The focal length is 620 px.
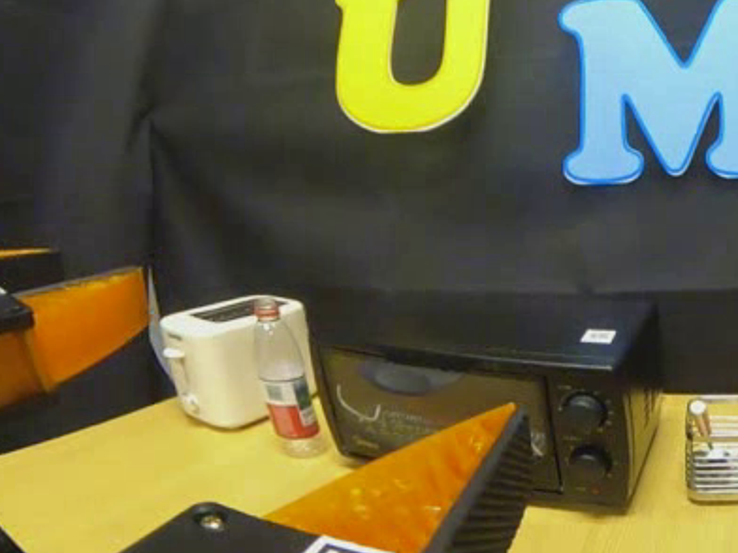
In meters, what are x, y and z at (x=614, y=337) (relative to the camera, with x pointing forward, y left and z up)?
(0.518, -0.219, -0.067)

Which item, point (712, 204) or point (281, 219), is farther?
point (281, 219)

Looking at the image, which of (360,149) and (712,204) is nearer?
(712,204)

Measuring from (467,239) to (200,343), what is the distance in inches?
16.84

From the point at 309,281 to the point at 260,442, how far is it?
373mm

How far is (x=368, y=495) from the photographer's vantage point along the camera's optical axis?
120 millimetres

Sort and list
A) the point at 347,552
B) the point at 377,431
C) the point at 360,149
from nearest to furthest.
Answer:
the point at 347,552, the point at 377,431, the point at 360,149

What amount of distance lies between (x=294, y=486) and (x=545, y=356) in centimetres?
33.7

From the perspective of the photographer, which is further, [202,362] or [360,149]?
[360,149]

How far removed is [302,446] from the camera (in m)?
0.69

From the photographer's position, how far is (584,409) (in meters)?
0.47

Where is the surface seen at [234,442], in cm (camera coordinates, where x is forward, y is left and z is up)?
(76.7, 19.9, -24.3)

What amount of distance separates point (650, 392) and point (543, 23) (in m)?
0.60

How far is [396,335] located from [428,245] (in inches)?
14.20

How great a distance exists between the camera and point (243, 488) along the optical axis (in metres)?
0.65

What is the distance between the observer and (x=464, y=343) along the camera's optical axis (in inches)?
22.06

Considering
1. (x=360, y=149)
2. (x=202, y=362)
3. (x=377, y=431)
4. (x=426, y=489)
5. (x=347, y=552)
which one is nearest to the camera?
(x=347, y=552)

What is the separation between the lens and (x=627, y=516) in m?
0.48

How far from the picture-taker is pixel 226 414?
78.1cm

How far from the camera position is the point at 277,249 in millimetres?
1062

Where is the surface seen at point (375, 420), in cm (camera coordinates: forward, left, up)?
(61.1, 0.4, -16.3)

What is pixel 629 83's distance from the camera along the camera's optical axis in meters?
0.72

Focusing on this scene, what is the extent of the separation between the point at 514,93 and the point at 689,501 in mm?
653
